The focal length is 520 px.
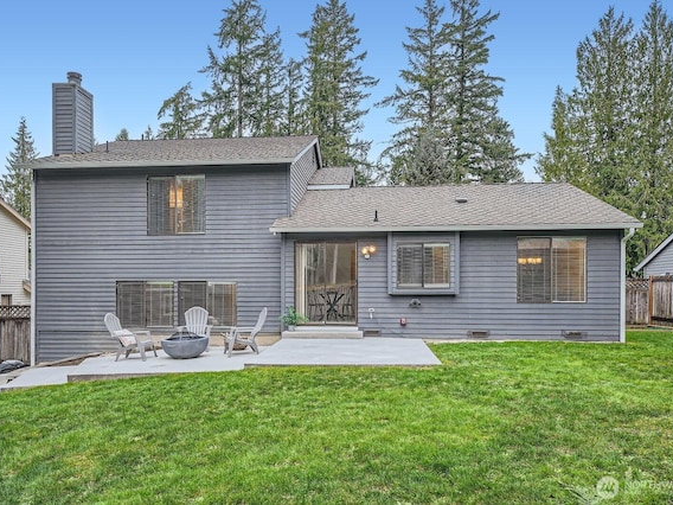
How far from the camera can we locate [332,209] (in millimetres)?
11563

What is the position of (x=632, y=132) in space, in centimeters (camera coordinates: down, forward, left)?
(-509, 2228, -1251)

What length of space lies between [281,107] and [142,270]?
1537 centimetres

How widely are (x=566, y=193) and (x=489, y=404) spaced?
27.0ft

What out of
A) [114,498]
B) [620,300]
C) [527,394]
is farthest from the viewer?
[620,300]

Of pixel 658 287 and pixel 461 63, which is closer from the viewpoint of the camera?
pixel 658 287

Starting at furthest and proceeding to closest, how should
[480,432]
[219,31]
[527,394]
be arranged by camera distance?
[219,31], [527,394], [480,432]

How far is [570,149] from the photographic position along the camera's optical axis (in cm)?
2301

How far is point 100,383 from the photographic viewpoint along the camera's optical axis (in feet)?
22.3

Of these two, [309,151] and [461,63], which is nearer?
[309,151]

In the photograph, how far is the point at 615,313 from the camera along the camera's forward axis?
1024 centimetres

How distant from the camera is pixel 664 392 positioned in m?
5.71

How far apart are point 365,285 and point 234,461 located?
22.8 ft

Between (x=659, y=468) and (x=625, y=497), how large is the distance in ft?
2.06

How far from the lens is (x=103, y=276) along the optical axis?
36.7ft

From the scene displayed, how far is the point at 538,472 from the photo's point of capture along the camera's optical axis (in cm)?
354

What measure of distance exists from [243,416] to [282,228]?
5810 mm

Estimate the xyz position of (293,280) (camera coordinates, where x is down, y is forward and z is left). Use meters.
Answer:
(0.57, 10.72, 0.89)

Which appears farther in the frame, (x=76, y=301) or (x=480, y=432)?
(x=76, y=301)

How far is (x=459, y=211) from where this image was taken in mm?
10971

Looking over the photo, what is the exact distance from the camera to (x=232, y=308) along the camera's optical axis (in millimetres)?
10907

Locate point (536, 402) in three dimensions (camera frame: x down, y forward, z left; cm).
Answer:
(151, 529, -201)

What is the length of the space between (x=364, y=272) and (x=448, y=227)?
6.22ft
